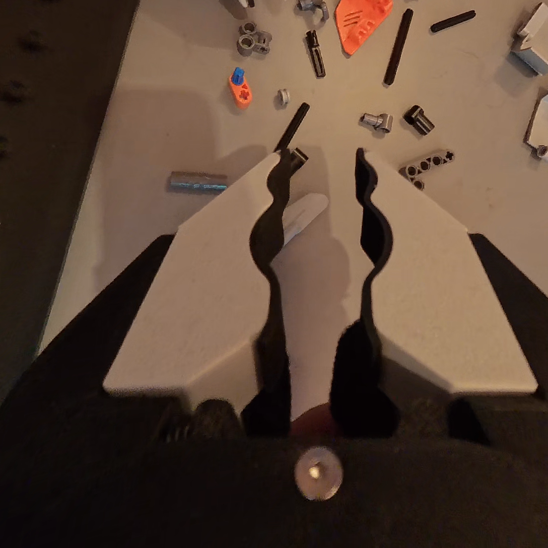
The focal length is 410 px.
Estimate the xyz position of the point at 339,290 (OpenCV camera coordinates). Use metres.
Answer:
(0.033, 0.006, 0.200)

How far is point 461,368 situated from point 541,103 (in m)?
0.227

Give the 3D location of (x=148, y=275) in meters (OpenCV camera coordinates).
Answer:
(-0.025, -0.001, 0.088)

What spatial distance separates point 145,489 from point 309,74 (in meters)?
0.189

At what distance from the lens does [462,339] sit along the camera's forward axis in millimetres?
71

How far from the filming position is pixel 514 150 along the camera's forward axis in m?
0.213

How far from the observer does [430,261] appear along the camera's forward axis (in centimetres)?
8.4

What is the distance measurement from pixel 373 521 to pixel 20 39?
0.188 m

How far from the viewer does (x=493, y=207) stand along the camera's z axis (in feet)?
0.696

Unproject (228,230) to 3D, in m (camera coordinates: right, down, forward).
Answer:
(-0.010, -0.011, 0.096)

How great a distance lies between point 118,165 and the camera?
181mm

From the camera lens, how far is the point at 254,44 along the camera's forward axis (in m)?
0.179

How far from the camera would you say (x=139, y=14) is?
0.177 meters

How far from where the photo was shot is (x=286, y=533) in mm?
51

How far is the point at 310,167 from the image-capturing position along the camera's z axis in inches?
7.67
